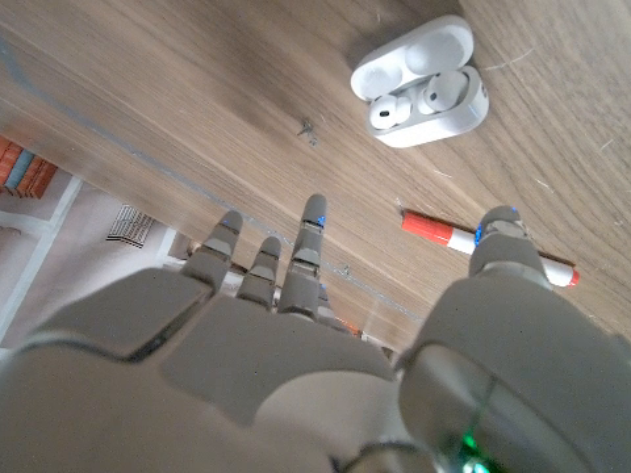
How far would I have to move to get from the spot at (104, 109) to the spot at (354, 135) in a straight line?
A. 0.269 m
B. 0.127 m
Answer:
A.
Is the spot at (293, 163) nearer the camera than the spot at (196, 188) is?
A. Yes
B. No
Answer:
A.
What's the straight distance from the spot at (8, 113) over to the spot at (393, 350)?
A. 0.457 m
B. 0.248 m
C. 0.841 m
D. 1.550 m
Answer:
C.
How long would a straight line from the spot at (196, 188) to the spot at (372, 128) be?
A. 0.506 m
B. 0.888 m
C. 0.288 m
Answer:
C.
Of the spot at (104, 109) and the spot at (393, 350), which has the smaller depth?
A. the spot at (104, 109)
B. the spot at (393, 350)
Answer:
A.
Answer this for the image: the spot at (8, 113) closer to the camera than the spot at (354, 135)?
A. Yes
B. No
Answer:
B.
